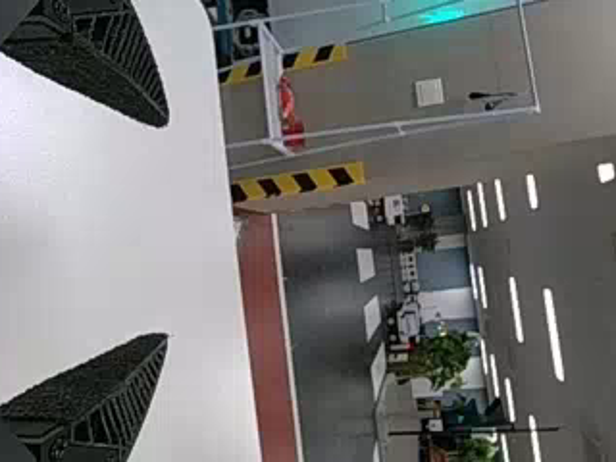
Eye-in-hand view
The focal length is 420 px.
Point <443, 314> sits 28.6 ft from the camera.
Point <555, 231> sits 16.5 ft from the camera.
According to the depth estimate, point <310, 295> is 12.4 ft from the camera.
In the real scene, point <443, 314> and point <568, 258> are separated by 14.1 ft, point to point.
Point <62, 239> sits 0.9 ft from the camera.
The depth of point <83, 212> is 1.0 ft.
